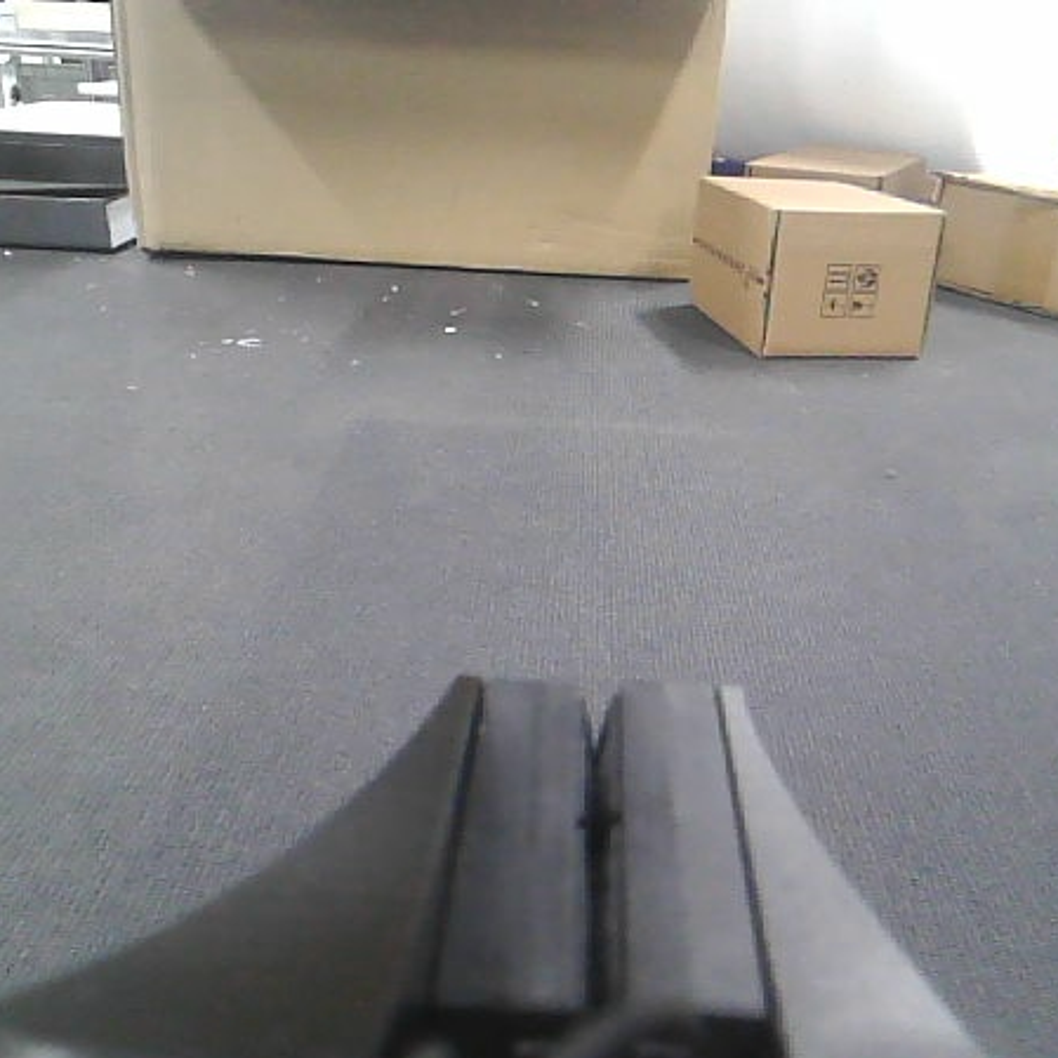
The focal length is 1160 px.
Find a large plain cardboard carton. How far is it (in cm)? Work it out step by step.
Location: (533, 135)
Opposite edges: (128, 139), (712, 139)
Size in the image = 712 − 128 = 584 px
True size ≈ 44.0 cm
Depth = focal length × true size ÷ size in the image = 1160 × 44.0 ÷ 584 = 87.4 cm
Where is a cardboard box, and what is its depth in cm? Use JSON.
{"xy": [816, 269], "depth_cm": 72.5}
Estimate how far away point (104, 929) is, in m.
0.277
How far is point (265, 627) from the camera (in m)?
0.408
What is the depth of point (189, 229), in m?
0.895
